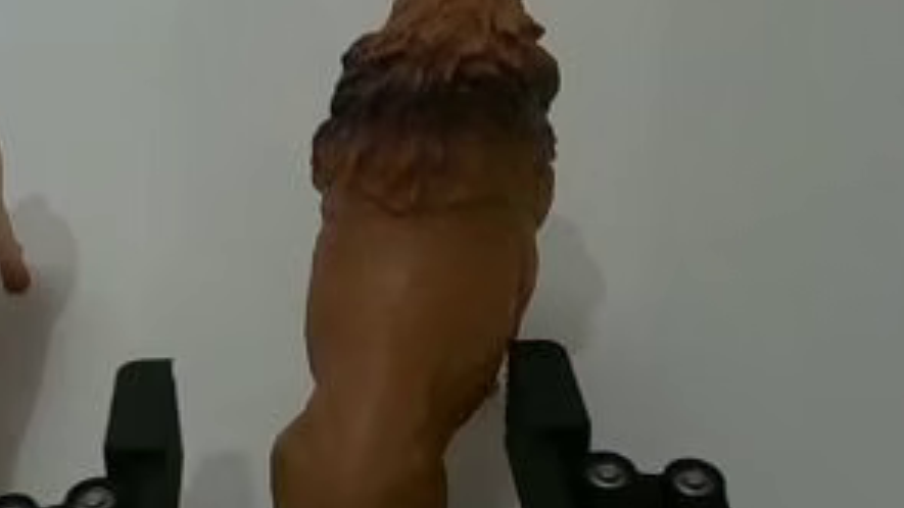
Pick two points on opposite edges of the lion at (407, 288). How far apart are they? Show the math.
True size ≈ 3.0 cm
Opposite edges: (310, 276), (529, 305)
Size in pixels = √((529 − 310)² + (305 − 276)²) = 221 px
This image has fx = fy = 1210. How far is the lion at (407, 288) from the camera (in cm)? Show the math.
Depth = focal length × true size / size in pixels = 1210 × 3.0 / 221 = 16.4 cm
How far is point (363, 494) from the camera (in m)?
0.152
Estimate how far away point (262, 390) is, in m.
0.202
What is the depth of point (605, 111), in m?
0.235
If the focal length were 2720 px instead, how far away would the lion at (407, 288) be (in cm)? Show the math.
Depth = focal length × true size / size in pixels = 2720 × 3.0 / 221 = 36.9 cm
